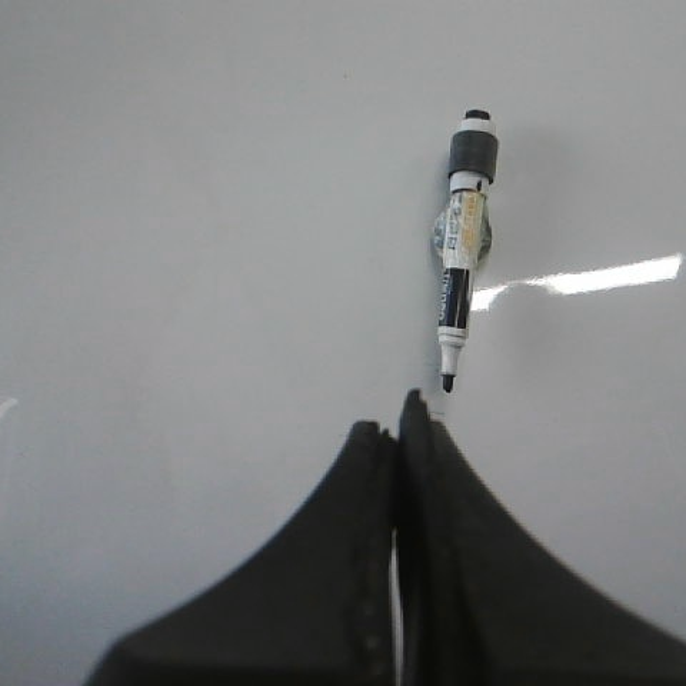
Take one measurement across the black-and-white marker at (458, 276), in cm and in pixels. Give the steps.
True size ≈ 13.9 cm
Opposite edges: (450, 391), (472, 109)
Size in pixels = sqrt((472 - 450)^2 + (391 - 109)^2) = 283 px
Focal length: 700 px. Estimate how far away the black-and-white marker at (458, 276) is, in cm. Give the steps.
Depth = focal length * true size / size in pixels = 700 * 13.9 / 283 = 34.4 cm
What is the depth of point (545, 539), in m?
0.349
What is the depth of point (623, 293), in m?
0.360
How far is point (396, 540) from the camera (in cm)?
10.9
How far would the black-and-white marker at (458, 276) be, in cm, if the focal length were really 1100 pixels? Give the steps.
Depth = focal length * true size / size in pixels = 1100 * 13.9 / 283 = 54.0 cm
